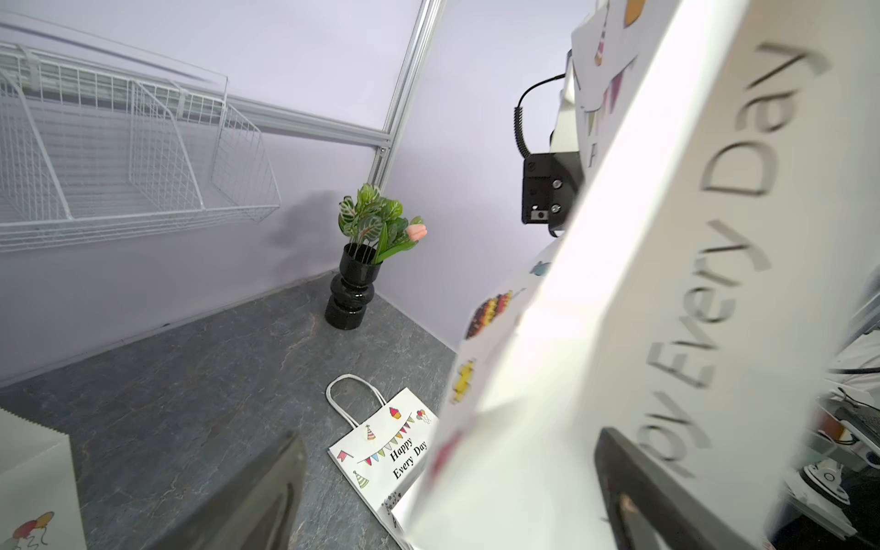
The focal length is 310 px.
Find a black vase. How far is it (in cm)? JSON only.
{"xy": [353, 291], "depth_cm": 70.9}
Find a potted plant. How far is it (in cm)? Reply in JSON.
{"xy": [380, 233], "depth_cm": 67.9}
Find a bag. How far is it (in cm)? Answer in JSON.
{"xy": [377, 455], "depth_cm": 52.9}
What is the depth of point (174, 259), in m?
0.533
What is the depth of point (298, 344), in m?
0.651
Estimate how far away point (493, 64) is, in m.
0.716
